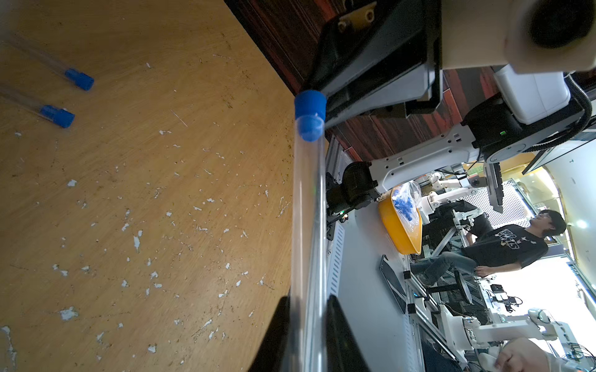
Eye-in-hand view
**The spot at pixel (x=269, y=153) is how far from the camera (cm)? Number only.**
48.0

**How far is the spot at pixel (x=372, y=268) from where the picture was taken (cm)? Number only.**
63.3

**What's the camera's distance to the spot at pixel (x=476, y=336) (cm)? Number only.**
74.3

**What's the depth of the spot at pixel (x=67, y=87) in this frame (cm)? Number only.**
24.0

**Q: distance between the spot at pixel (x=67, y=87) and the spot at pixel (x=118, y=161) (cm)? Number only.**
9.2

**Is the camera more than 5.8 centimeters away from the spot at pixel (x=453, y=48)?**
Yes

